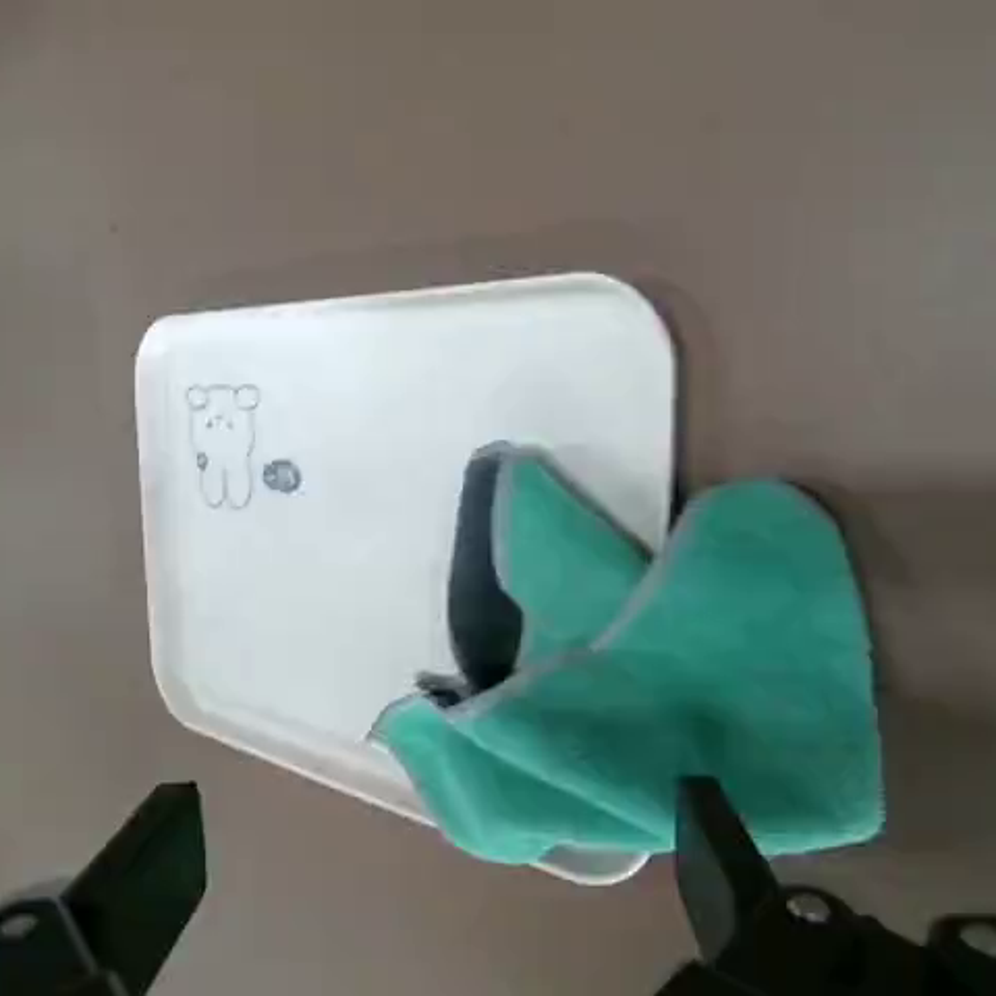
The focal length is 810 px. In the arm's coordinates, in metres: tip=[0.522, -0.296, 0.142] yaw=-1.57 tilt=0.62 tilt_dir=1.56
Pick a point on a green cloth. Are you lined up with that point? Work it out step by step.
Green cloth: pixel (675, 667)
Going straight down, the gripper lands at: (674, 646)
Error right in the picture ≈ 0.001 m
Error up in the picture ≈ -0.006 m
Picture right, in the arm's axes = (cos(yaw), sin(yaw)) = (cos(-1.57), sin(-1.57)) = (0.001, -1.000)
Picture up, in the arm's axes = (-sin(yaw), cos(yaw)) = (1.000, 0.001)
Move = error right × picture right + error up × picture up = 0.001 × (0.001, -1.000) + (-0.006) × (1.000, 0.001) = (-0.006, -0.001) m
Goal = tip + move = (0.522, -0.296) + (-0.006, -0.001) = (0.516, -0.297) m
Length of the move = √((-0.006)² + (-0.001)²) = 0.006 m
Lined up (within 0.02 m)? 0.006 < 0.02, so yes
